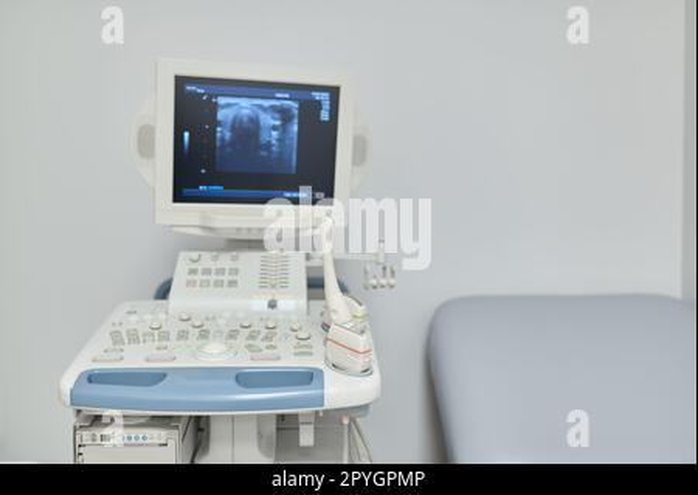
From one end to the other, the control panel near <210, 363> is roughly 0.50 metres.
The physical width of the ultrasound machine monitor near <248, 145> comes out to 0.36 metres.
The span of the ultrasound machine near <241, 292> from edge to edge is 0.44 metres.
